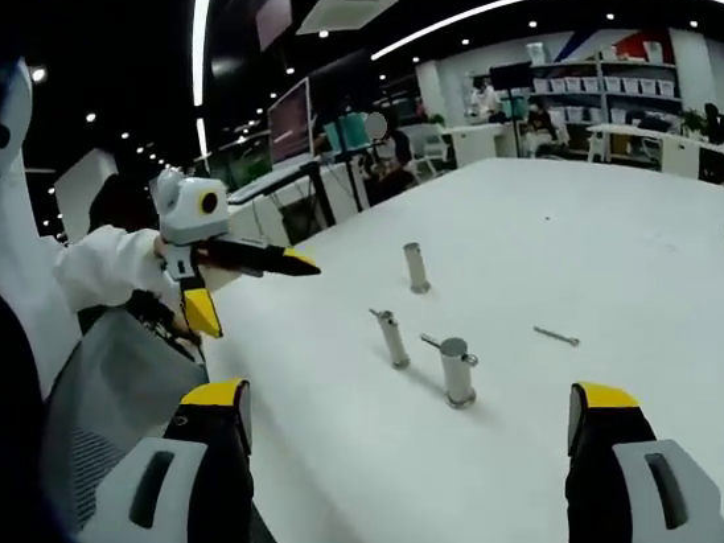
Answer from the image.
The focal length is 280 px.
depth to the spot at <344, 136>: 74 inches
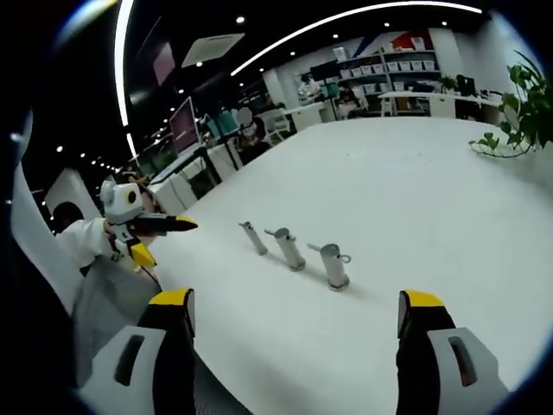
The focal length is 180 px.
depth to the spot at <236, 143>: 90 inches
